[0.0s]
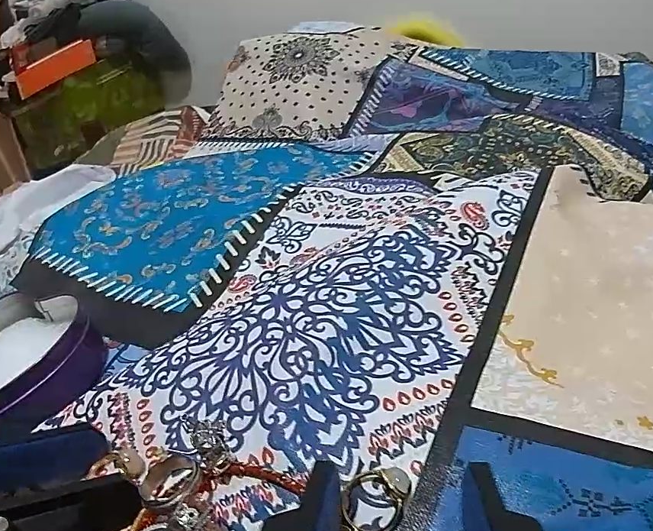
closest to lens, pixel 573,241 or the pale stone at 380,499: pale stone at 380,499
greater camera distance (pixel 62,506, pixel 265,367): pixel 265,367
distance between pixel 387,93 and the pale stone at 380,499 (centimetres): 57.6
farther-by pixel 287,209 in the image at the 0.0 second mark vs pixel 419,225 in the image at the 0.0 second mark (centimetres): 10.3
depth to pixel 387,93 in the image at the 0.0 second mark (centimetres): 60.5
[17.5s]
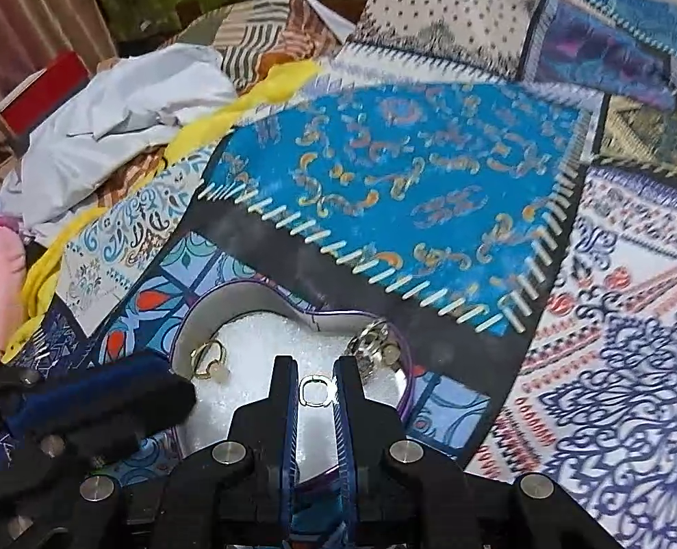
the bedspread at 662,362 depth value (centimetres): 13.6
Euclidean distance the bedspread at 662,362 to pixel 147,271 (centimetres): 27.4
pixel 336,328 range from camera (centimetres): 18.2
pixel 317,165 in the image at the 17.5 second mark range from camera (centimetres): 25.2
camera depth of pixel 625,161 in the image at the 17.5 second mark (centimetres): 24.9
